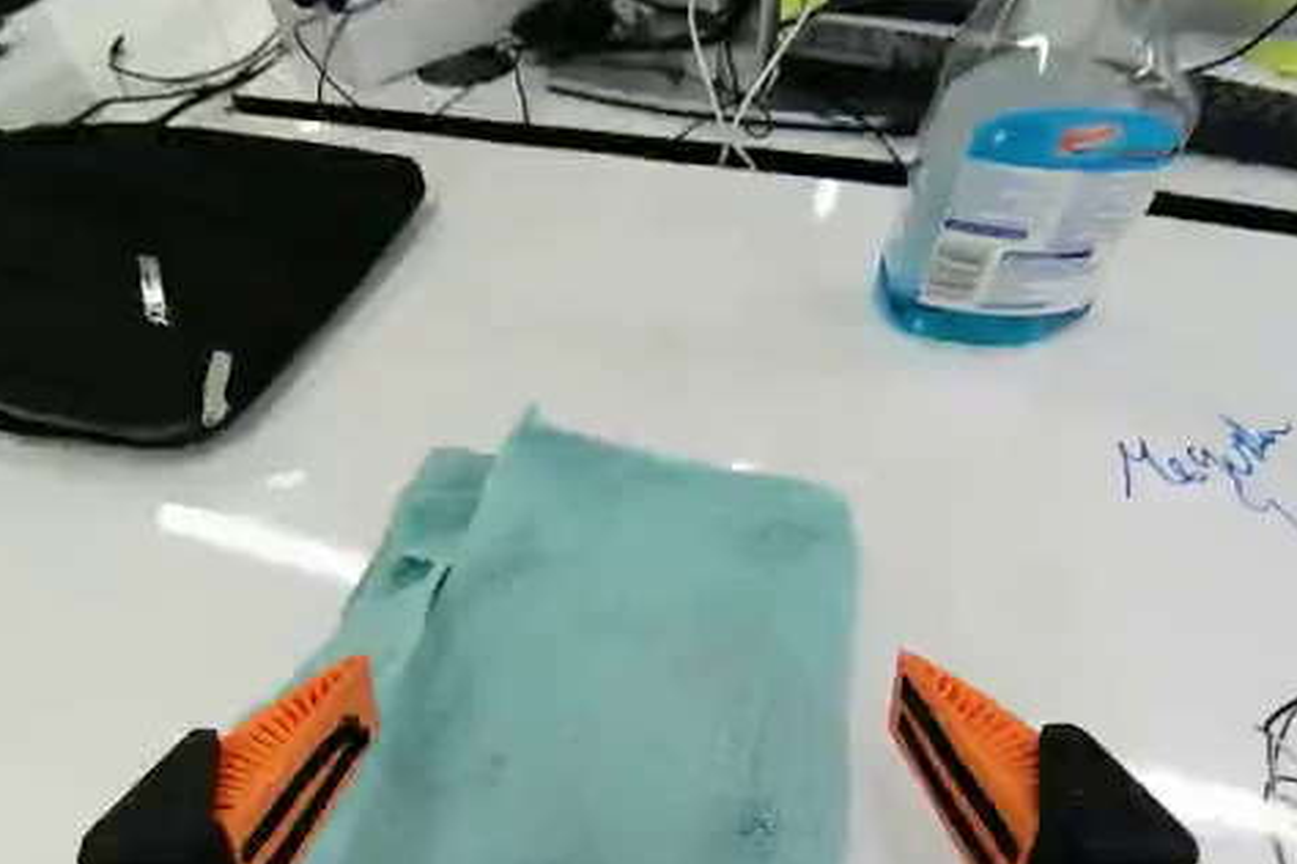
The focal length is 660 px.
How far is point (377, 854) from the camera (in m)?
0.195
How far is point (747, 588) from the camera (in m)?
0.259
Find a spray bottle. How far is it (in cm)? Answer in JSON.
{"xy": [1068, 105], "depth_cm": 27.2}
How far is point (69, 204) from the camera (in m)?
0.364
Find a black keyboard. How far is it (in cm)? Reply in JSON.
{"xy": [878, 75], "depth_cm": 49.9}
